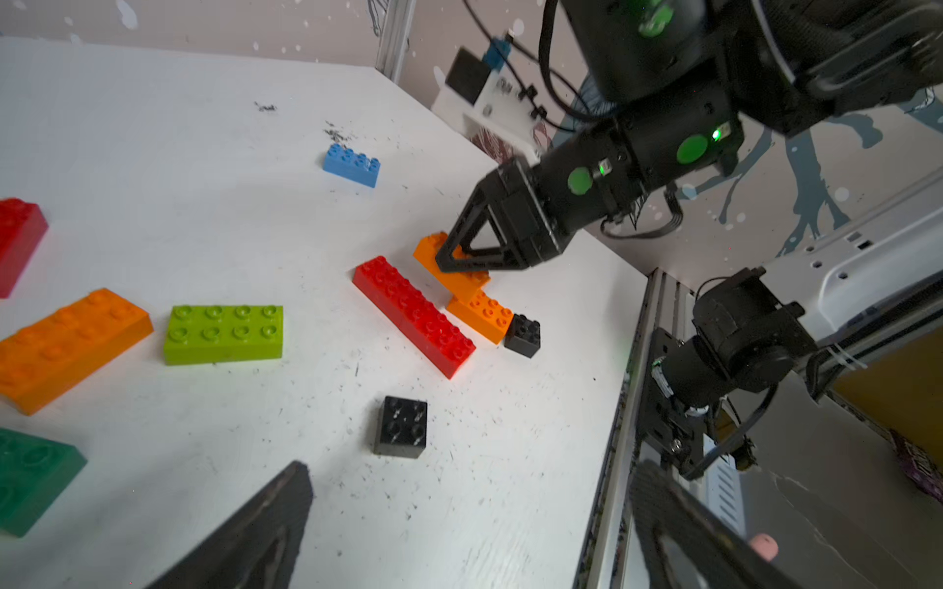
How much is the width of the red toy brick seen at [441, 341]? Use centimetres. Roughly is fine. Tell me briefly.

About 3cm.

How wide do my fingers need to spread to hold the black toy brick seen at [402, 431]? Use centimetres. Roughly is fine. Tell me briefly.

Best guess: 3cm.

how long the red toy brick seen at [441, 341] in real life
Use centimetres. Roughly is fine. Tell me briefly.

Probably 13cm.

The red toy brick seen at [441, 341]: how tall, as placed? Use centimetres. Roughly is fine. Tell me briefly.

Its top is 2cm up.

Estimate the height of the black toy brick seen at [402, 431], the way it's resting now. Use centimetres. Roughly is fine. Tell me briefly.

It's 2cm tall.

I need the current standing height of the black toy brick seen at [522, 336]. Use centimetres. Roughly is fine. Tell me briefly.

It stands 2cm high.

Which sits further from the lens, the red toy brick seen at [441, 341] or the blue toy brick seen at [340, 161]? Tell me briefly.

The blue toy brick is the more distant one.

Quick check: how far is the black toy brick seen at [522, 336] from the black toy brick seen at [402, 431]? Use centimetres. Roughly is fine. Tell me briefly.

The distance is about 16cm.

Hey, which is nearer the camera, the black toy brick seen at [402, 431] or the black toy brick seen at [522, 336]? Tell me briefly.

the black toy brick seen at [402, 431]

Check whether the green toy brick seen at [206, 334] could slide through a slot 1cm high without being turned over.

No.

